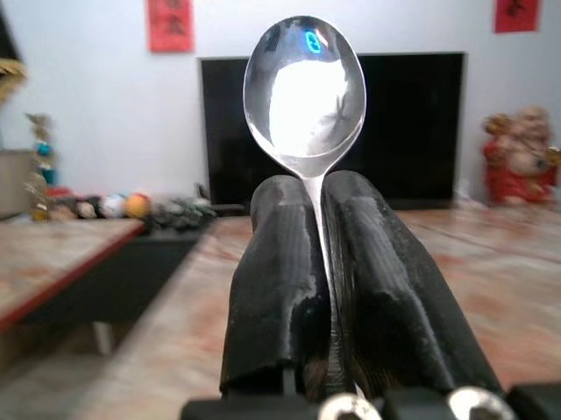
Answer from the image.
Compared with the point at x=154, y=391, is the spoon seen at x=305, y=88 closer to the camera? Yes
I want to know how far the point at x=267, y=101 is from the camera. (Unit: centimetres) 11.4 cm
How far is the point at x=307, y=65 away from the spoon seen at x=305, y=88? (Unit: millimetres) 8 mm
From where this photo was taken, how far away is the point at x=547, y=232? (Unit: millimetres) 797 mm
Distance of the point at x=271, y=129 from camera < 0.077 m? No
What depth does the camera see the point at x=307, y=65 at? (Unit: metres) 0.113 m
